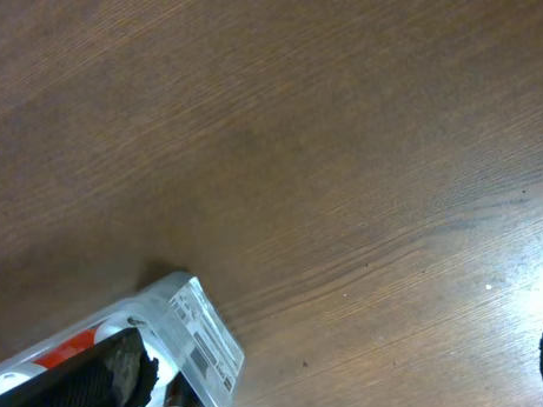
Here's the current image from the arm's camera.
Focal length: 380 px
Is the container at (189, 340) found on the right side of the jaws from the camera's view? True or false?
False.
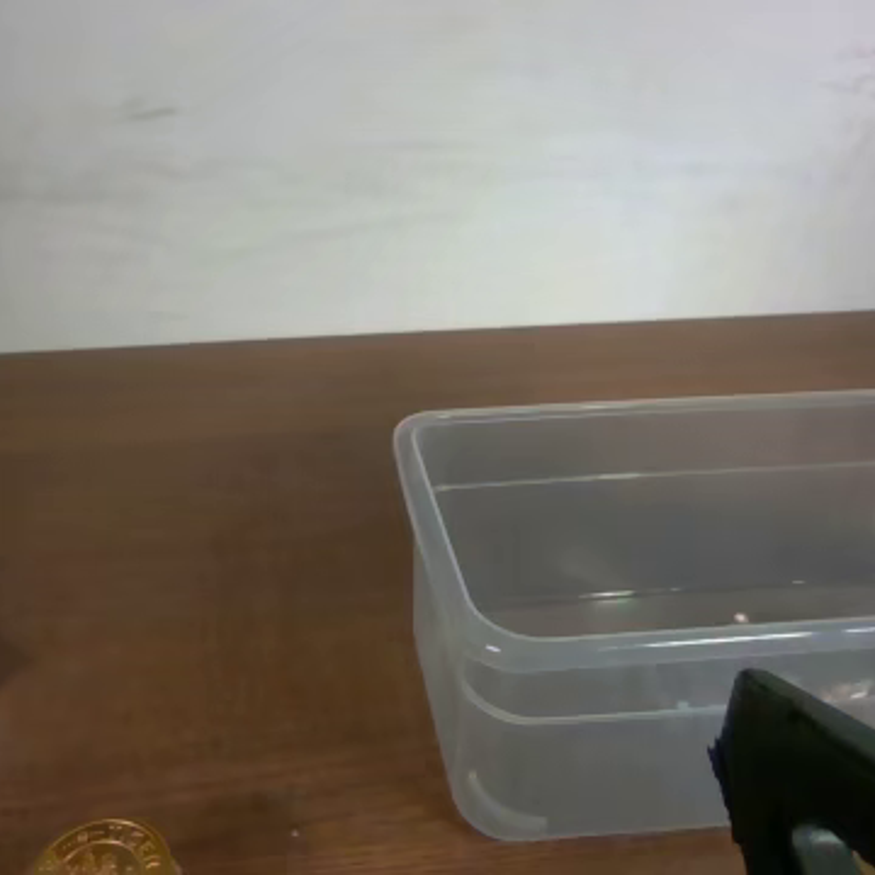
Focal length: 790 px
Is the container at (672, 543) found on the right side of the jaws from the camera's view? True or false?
True.
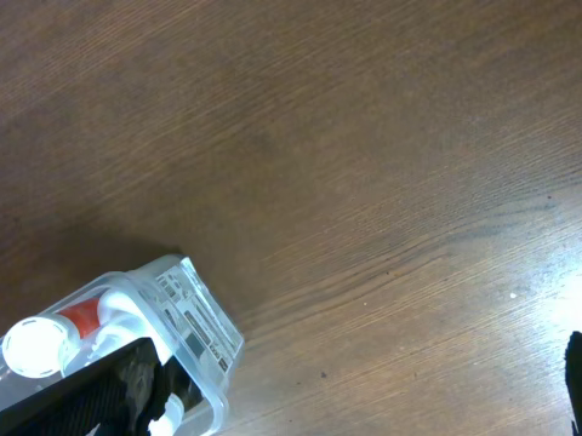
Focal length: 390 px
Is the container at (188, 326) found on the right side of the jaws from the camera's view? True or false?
False.
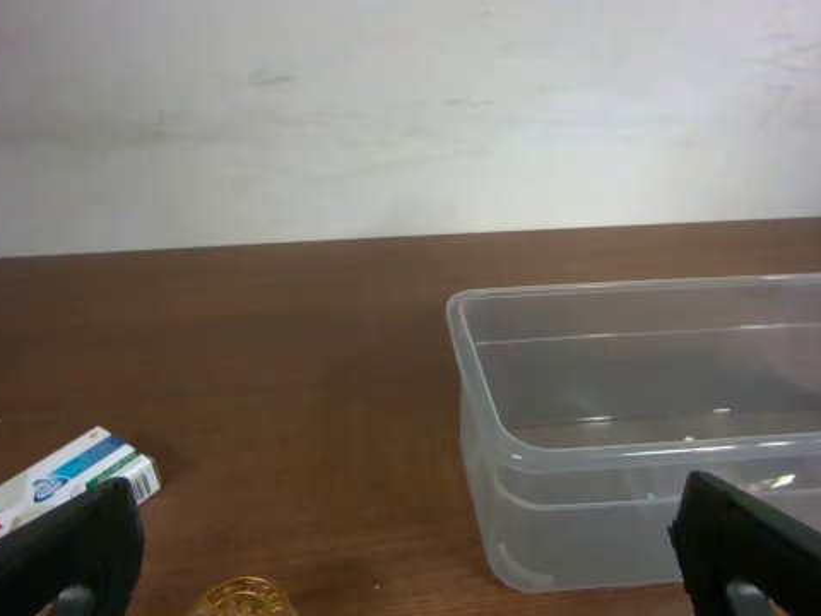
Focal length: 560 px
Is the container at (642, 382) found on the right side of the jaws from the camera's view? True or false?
True.
